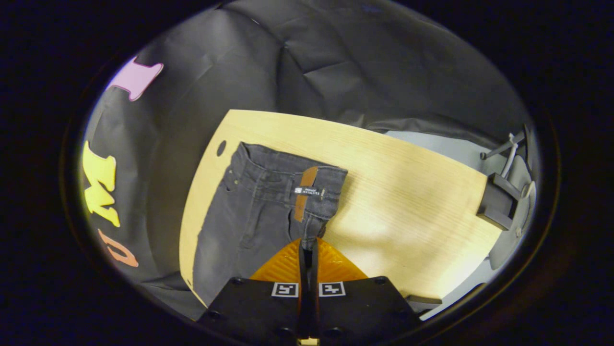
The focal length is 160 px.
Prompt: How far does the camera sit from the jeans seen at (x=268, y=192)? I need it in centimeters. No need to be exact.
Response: 23

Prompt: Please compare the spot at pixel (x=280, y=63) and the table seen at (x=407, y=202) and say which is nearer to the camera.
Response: table seen at (x=407, y=202)

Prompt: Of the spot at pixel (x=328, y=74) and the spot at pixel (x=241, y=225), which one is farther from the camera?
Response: spot at pixel (x=328, y=74)

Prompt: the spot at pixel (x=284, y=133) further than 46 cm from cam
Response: no

